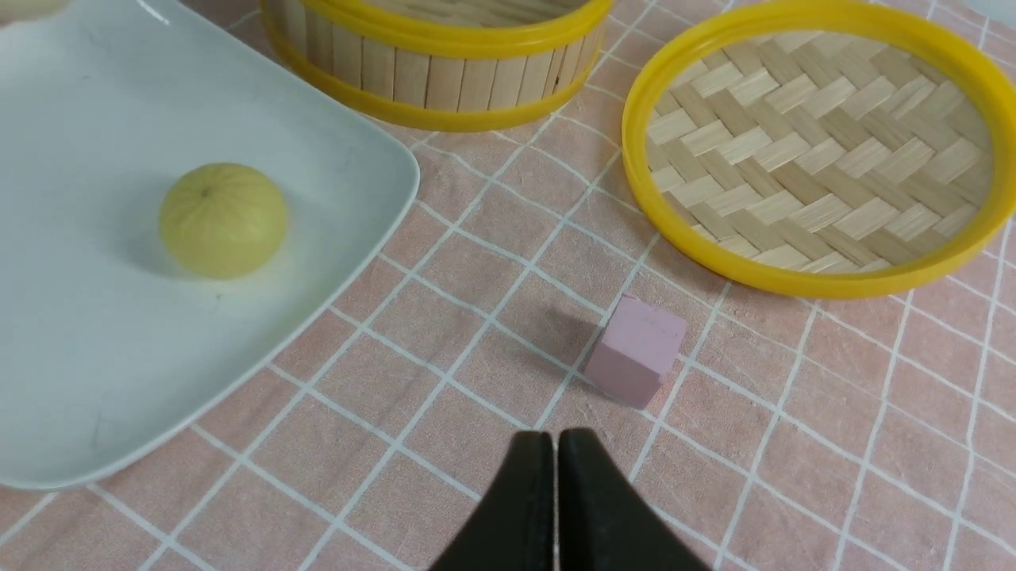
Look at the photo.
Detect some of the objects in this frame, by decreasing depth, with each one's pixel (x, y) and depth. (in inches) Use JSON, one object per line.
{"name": "yellow rimmed bamboo lid", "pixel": [814, 151], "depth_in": 17.6}
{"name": "yellow bamboo steamer basket", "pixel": [833, 148], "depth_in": 17.5}
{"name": "yellow bamboo steamer basket", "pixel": [444, 65], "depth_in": 15.5}
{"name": "pink cube", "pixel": [640, 344], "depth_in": 12.8}
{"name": "yellow-green round object", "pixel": [221, 221], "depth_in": 12.3}
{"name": "white tray", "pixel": [108, 351], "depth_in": 12.2}

